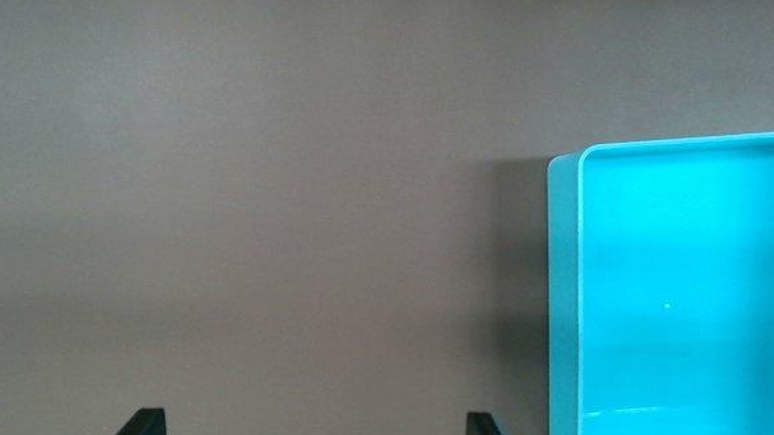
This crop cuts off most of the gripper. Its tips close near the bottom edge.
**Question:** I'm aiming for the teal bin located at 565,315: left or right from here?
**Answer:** right

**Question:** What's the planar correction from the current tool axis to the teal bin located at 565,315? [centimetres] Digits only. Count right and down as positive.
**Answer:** (19.2, 3.7)

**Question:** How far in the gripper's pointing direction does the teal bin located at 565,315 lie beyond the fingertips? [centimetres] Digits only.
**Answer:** 26.1

